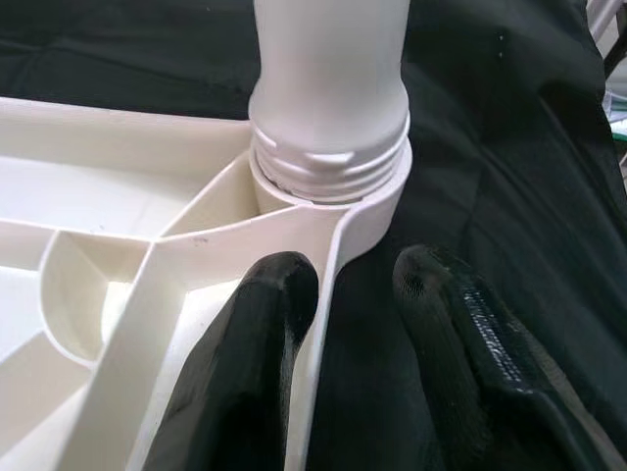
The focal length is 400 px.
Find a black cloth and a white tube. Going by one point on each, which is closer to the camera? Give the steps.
Black cloth: pixel (514, 186), depth: about 20.6 cm
White tube: pixel (329, 110), depth: about 12.6 cm
Comparison: 12.6 < 20.6
Closer to the camera: white tube
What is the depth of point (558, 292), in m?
0.172
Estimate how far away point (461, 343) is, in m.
0.063
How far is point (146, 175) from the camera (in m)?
0.210
